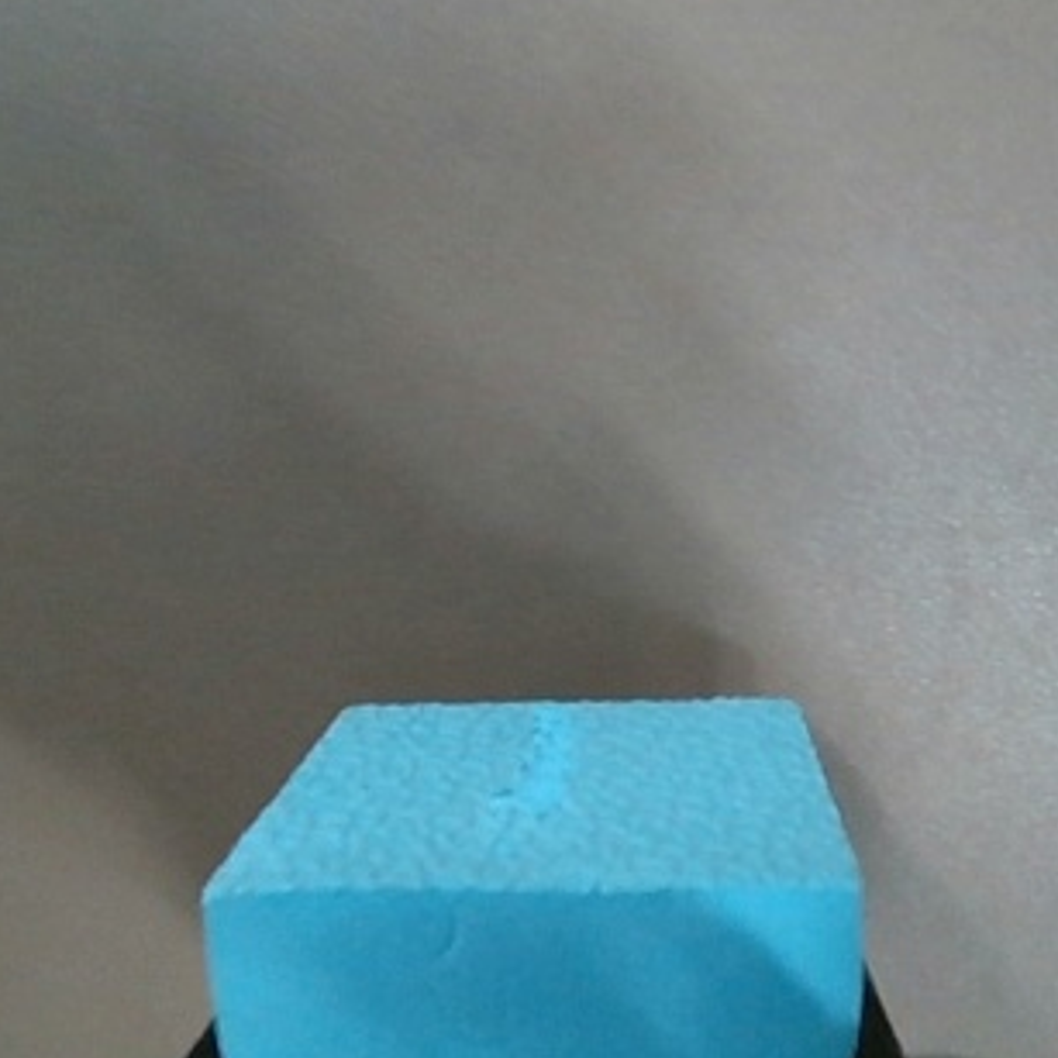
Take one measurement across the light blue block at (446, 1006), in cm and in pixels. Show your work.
True size ≈ 5.9 cm
Opposite edges: (215, 1006), (859, 1006)
Size in pixels = 859 - 215 = 644 px
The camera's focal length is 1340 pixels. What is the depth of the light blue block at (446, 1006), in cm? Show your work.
Depth = focal length · true size / size in pixels = 1340 · 5.9 / 644 = 12.3 cm
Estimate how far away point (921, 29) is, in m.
0.182
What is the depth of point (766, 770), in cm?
15.1
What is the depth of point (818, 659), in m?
0.193
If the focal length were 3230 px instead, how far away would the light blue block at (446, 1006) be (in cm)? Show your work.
Depth = focal length · true size / size in pixels = 3230 · 5.9 / 644 = 29.6 cm
